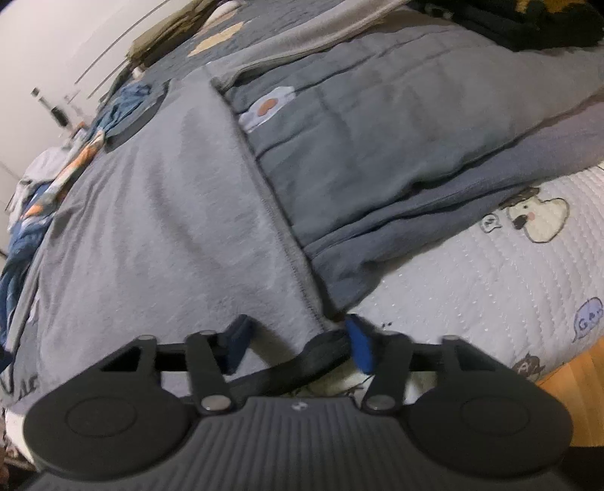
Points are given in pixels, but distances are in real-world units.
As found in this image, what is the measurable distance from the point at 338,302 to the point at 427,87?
180 millimetres

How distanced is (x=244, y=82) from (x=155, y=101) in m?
0.35

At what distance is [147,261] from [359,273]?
175mm

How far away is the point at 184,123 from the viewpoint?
0.31 m

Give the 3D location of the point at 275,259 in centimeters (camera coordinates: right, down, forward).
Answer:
(-1.4, 0.3, 17.2)

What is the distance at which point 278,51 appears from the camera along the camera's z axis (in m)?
0.32

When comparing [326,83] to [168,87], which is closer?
[326,83]

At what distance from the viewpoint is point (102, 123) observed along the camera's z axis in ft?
2.24

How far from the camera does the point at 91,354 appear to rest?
20.8 centimetres

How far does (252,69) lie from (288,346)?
0.35 m

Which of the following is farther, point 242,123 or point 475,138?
point 242,123

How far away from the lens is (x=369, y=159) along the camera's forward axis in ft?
0.58

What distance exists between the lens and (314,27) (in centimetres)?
28.1

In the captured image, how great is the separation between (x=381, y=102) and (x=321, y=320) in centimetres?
17.0

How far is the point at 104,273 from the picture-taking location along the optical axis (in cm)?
24.5

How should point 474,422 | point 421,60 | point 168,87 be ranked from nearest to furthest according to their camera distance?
point 474,422, point 421,60, point 168,87

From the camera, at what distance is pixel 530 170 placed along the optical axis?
13.1 centimetres

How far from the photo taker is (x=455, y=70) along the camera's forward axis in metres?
0.17

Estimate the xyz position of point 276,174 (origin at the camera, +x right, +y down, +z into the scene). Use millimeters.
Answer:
(-17, -61, 209)

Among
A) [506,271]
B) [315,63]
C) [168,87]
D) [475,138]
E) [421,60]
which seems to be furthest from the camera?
[168,87]

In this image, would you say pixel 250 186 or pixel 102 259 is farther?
pixel 102 259

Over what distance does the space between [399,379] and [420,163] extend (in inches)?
5.47

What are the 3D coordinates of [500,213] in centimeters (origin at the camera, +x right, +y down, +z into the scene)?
(12.7, -2.6, 14.2)
